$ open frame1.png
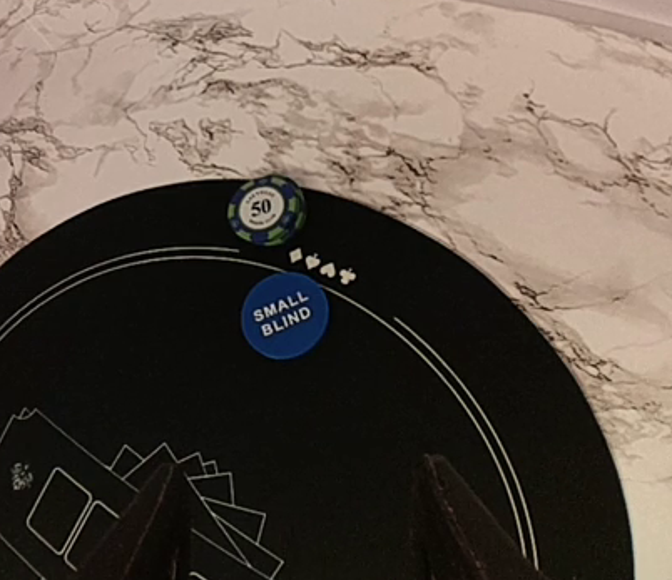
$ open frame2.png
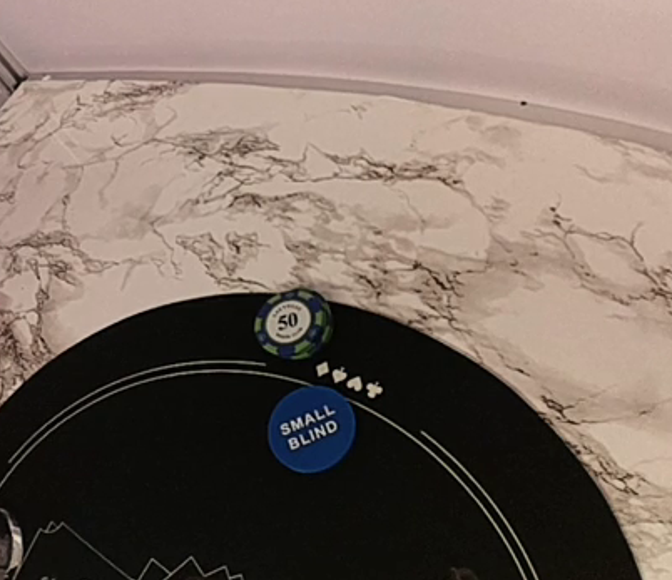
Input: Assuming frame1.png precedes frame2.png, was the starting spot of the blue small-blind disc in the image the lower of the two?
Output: No.
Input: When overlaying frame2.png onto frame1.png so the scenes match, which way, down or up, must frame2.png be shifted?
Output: Up.
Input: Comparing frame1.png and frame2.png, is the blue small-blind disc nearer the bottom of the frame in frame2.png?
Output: Yes.
